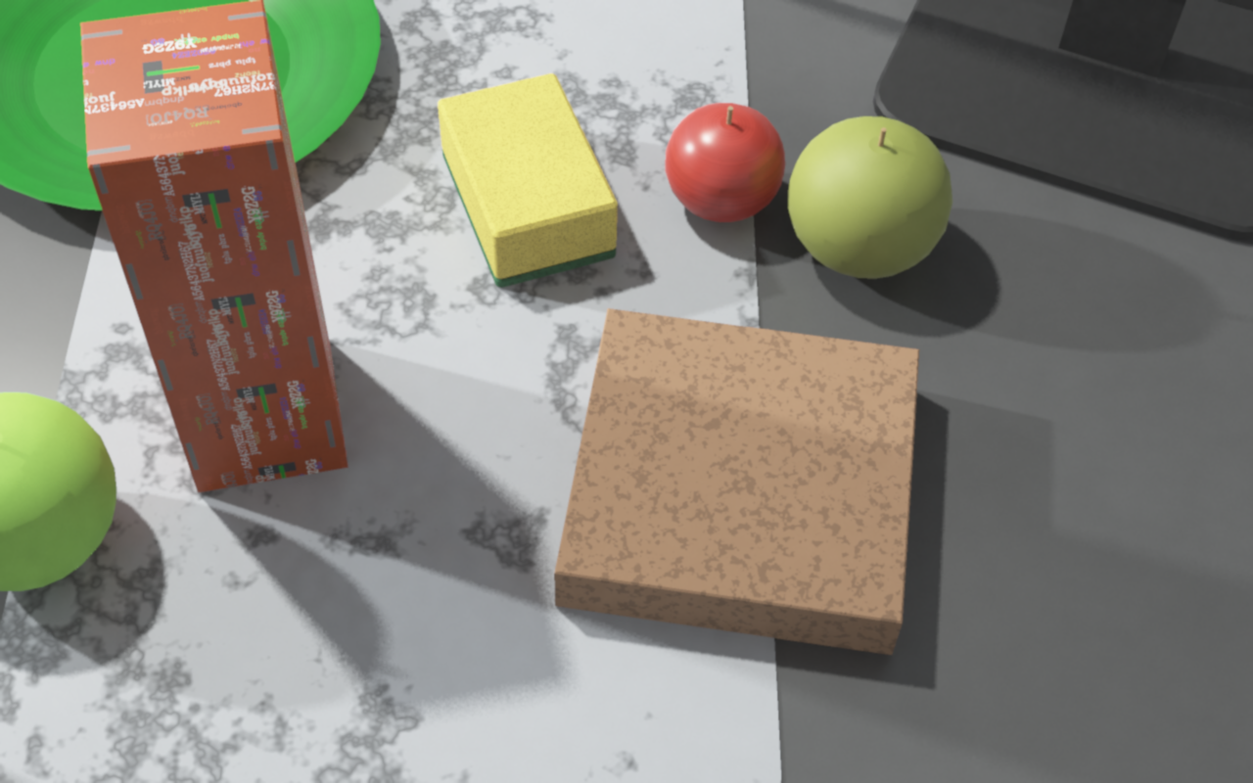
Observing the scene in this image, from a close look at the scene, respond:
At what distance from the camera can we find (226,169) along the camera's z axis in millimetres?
609

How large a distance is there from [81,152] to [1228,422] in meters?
0.583

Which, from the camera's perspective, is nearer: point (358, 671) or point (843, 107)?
point (358, 671)

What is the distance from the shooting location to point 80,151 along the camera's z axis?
87.9 centimetres

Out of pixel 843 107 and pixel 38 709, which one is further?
pixel 843 107

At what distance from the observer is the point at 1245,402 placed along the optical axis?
31.90 inches

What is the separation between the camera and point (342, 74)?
2.953 feet

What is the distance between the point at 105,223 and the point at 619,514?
12.53 inches

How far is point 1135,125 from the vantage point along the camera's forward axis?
90.1cm

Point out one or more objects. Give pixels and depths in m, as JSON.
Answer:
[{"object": "box", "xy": [213, 238], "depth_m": 0.636}]

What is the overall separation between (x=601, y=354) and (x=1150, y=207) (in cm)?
30.4

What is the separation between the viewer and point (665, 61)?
3.066 ft

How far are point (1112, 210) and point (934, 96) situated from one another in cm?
11.2

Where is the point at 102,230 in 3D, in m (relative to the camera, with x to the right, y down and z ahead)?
(-0.262, -0.080, 0.855)

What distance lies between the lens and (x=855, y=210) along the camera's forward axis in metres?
0.796

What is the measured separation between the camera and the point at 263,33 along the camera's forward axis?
2.081ft

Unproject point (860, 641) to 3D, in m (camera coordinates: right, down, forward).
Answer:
(0.099, 0.105, 0.721)

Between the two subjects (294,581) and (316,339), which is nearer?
(316,339)
